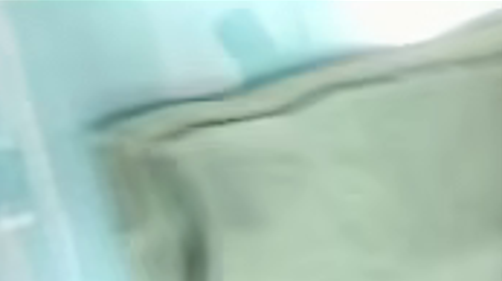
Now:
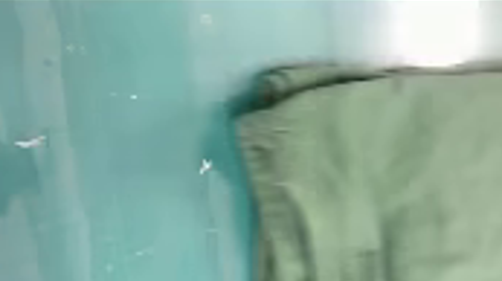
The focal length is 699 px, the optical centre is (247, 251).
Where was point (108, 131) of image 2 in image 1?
out of view
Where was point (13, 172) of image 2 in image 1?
out of view
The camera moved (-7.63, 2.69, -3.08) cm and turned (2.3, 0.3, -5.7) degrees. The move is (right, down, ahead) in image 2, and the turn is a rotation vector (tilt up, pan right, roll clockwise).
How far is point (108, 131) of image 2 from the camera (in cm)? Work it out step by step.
Same point in image 1: out of view, so can't triangulate
Depth ≈ 30.3 cm
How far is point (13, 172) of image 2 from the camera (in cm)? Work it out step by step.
Same point in image 1: out of view, so can't triangulate
Depth ≈ 29.0 cm
